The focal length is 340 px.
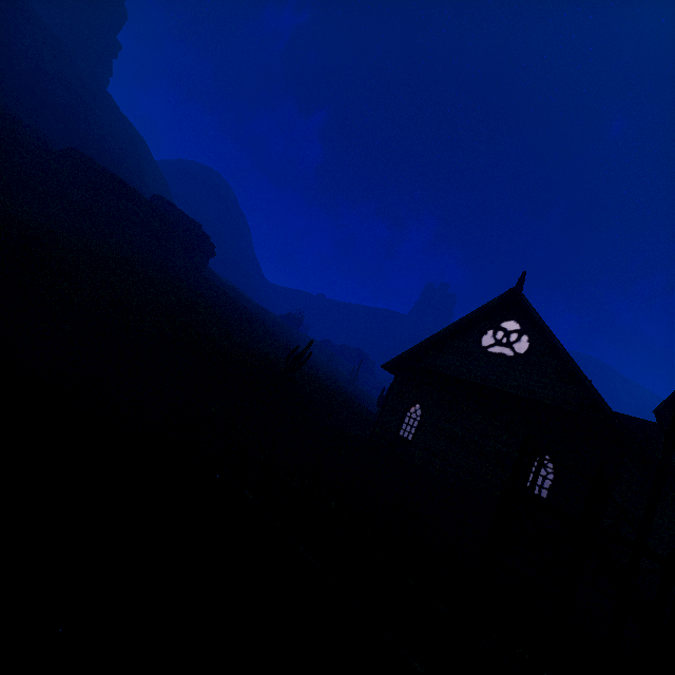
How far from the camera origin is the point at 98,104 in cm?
5041

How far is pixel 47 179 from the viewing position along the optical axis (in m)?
24.9

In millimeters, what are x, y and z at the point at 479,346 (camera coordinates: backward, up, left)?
(-16094, -427, -6764)

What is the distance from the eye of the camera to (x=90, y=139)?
1788 inches

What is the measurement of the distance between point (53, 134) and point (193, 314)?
117 ft

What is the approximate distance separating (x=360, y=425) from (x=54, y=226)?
25.0 metres

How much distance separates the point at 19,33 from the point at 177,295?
47091mm

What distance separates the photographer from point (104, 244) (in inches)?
956

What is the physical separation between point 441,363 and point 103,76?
74.8 metres

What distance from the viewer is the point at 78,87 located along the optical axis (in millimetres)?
47656

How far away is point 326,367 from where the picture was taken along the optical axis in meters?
57.0

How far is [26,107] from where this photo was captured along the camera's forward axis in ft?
121

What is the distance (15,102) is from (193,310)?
1403 inches

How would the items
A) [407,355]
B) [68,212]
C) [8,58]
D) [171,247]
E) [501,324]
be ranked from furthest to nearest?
[8,58], [171,247], [68,212], [407,355], [501,324]

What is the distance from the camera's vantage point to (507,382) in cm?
1461

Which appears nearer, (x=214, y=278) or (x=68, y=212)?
(x=68, y=212)

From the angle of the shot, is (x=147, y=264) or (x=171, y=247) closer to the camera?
(x=147, y=264)

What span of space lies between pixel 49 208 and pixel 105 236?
11.6 ft

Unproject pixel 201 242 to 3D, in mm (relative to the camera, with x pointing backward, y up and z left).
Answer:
(-42031, 11887, 16878)

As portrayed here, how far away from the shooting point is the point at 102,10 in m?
53.7

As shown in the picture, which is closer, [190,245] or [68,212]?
[68,212]

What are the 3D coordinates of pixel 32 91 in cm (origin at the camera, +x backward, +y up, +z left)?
(-3934, 2871, 3559)

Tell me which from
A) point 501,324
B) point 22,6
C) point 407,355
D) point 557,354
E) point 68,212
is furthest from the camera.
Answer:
point 22,6
